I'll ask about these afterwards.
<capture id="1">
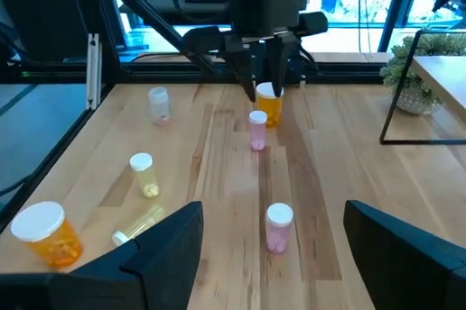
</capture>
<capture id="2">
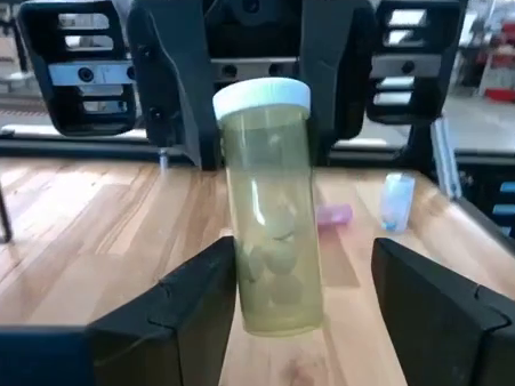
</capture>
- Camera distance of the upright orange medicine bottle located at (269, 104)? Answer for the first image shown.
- 492 mm.
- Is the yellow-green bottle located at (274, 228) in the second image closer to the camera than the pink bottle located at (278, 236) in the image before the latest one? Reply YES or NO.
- YES.
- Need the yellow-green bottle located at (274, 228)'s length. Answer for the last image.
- 66 mm.
